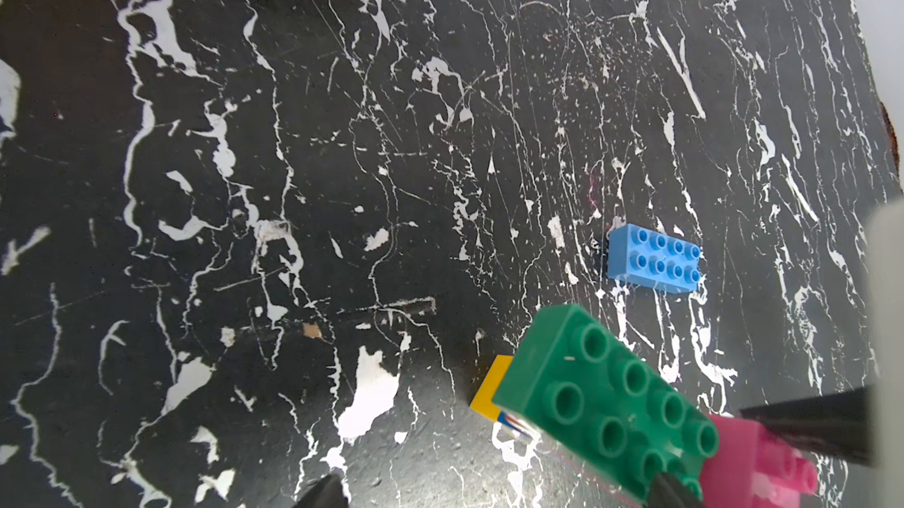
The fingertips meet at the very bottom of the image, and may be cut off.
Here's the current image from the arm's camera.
vertical distance from gripper axis to the green brick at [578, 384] (end-effector frame)? Reply in plain English. In the tool frame, the up-or-down offset from the tool line to the green brick is 2.5 cm up.
how far in front of the tool tip is the green brick, along the approach
Reply in plain English. To be level with the green brick, the gripper must still advance 1.0 cm.
find the forward offset of the light blue block from the fingertips along the tool axis
Reply in plain English. Along the gripper's pointing direction, the light blue block lies ahead of the fingertips by 15.8 cm.
Is the gripper pointing at the light blue block tightly enough, meaning within 4 cm? Answer yes or no. No
